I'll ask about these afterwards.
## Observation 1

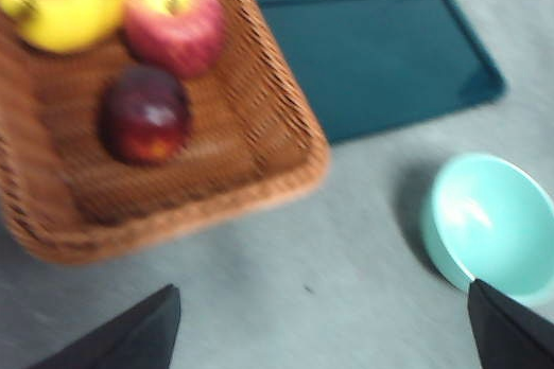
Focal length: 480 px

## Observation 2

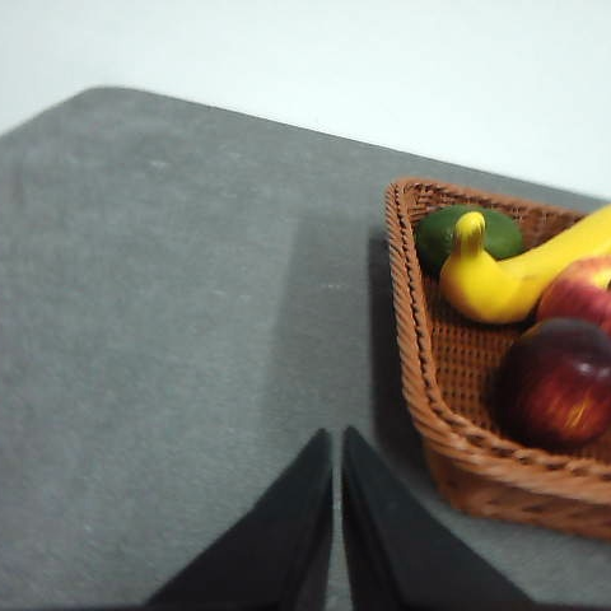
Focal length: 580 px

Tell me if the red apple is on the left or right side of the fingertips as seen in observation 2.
right
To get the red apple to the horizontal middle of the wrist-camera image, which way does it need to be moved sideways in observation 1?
right
